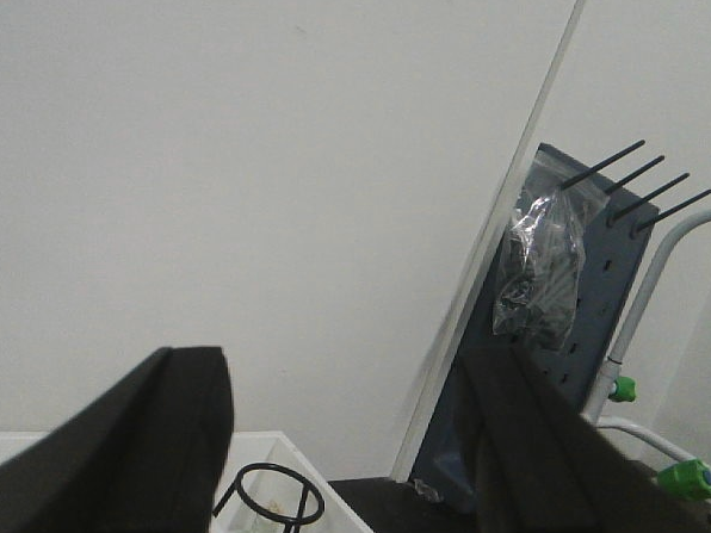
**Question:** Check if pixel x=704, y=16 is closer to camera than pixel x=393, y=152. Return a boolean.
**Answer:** False

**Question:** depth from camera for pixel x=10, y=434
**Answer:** Approx. 53.0cm

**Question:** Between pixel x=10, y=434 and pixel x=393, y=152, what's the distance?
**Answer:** Approx. 52.1cm

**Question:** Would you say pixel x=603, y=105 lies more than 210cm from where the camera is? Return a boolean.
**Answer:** False

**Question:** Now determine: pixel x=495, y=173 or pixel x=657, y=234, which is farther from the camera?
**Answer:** Pixel x=657, y=234

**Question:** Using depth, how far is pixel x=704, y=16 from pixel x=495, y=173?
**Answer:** Approx. 49.3cm

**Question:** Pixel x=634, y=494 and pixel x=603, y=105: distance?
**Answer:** Approx. 97.4cm

